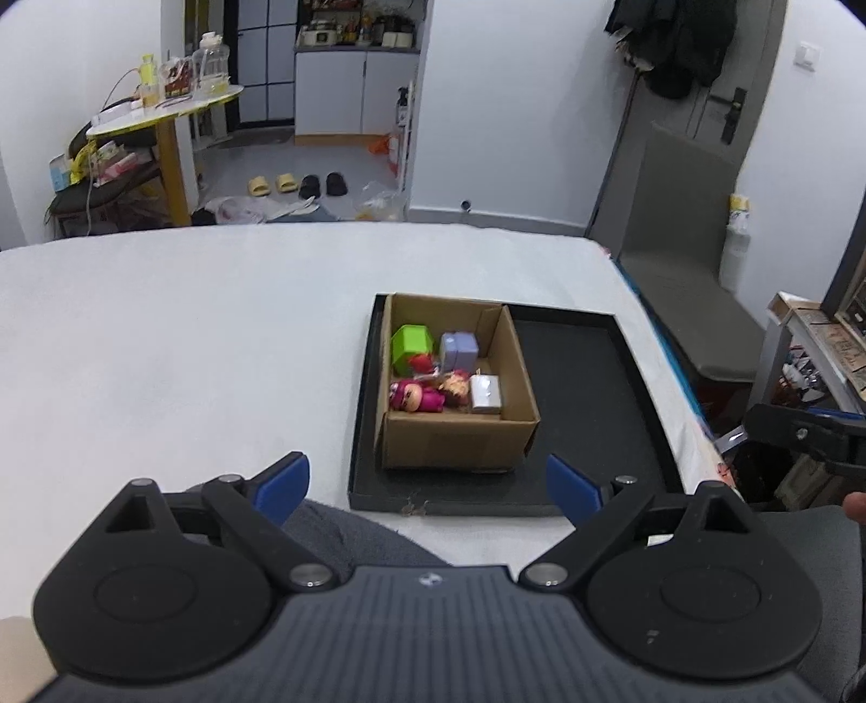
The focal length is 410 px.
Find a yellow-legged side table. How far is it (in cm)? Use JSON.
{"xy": [163, 114], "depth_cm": 75.3}
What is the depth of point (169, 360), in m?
0.49
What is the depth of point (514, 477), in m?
0.43
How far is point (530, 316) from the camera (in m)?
0.62
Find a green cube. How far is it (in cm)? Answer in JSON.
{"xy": [410, 346], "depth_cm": 48.1}
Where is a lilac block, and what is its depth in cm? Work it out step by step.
Location: (459, 350)
Opposite edges: (439, 351), (478, 352)
Size in the image = sqrt((478 - 439)**2 + (352 - 351)**2) = 39 px
Real size ~ 4.7 cm
Depth = focal length * real size / size in the image = 410 * 4.7 / 39 = 49.4 cm
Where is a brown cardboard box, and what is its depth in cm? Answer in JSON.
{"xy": [460, 438], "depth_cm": 37.6}
